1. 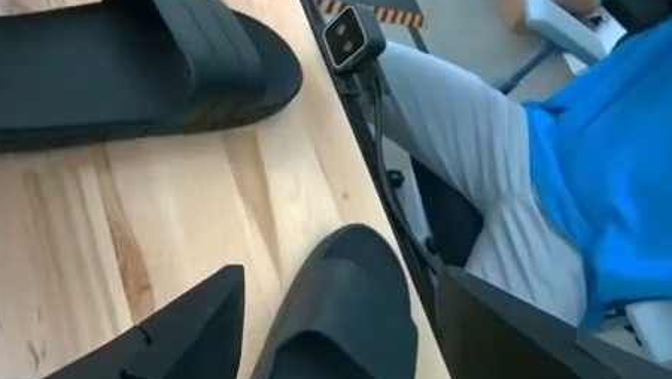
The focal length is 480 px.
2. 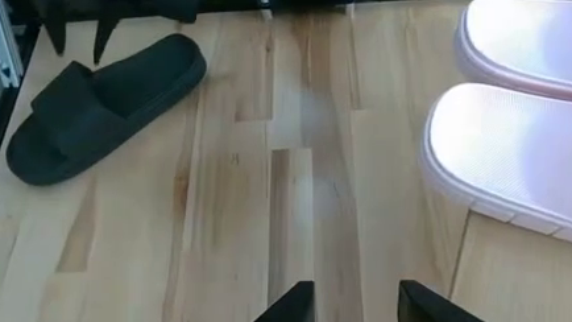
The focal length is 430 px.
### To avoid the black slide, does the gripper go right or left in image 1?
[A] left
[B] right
B

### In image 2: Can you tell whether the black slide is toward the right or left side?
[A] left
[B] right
A

